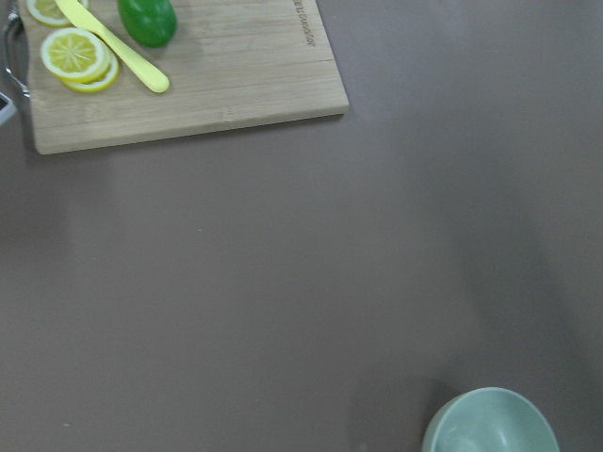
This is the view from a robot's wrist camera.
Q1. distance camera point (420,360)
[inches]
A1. 17.9 in

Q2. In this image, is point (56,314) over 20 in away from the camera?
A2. Nope

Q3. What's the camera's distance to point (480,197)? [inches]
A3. 21.0 in

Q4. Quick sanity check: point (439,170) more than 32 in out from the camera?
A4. Nope

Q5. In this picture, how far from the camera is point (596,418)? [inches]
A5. 19.0 in

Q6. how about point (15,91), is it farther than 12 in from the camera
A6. Yep

